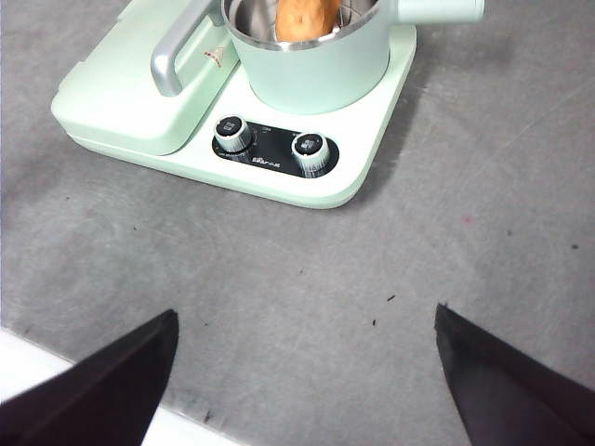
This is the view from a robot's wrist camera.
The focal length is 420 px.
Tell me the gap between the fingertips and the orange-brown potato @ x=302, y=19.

I'd put it at 33.6 cm.

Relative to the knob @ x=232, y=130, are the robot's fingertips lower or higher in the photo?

The robot's fingertips are lower in the photo.

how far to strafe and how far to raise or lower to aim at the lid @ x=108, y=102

20.5 cm left and 2.9 cm up to line up with the lid @ x=108, y=102.

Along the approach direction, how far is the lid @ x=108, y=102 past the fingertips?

Estimated 35.1 cm.

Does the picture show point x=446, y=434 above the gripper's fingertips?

No.

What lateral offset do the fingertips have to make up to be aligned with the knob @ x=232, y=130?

Estimate: 7.0 cm left.

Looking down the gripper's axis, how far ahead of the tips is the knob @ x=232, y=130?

About 30.7 cm.

